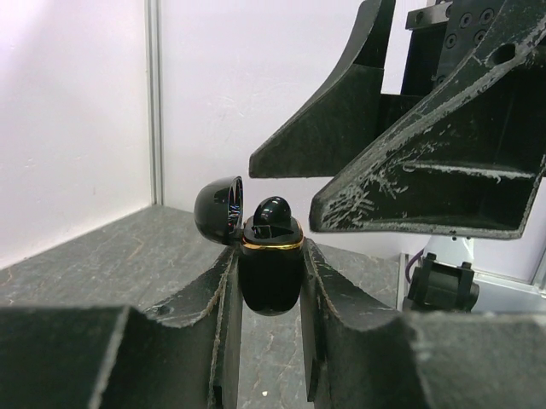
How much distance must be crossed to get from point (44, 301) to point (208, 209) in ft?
1.942

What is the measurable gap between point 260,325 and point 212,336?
0.509 metres

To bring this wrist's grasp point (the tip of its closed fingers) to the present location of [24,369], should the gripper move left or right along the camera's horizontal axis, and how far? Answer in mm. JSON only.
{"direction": "left", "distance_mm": 22}

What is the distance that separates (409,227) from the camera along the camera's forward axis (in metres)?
0.121

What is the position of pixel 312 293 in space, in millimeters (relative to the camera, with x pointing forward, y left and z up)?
(95, -10, -25)

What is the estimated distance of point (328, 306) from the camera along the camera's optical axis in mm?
79

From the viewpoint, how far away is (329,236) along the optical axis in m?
0.864

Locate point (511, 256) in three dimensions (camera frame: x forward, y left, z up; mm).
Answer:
(742, -524, -112)

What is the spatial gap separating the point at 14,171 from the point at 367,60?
0.725 meters

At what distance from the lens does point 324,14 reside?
73.3cm

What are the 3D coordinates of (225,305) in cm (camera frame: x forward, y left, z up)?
(8.4, 1.3, -2.5)

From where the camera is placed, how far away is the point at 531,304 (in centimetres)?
67.3

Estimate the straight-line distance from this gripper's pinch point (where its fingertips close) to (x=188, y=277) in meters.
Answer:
0.547

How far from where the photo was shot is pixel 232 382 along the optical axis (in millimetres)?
96

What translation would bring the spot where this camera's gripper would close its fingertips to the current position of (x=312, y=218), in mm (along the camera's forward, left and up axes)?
(-38, -13, 14)

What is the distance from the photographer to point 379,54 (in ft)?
0.601

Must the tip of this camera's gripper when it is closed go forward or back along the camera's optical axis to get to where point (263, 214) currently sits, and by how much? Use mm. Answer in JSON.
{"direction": "back", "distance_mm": 19}

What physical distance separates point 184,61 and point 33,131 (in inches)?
15.94

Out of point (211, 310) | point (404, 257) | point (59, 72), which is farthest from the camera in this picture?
point (404, 257)

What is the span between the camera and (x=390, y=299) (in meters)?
0.645

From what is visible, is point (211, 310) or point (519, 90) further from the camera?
point (519, 90)

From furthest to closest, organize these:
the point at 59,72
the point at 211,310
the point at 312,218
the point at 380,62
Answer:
the point at 59,72 → the point at 380,62 → the point at 312,218 → the point at 211,310

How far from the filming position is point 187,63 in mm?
885

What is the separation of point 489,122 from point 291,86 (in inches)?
28.86

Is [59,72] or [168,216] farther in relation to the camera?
[168,216]

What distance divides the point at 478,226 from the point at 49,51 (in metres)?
0.812
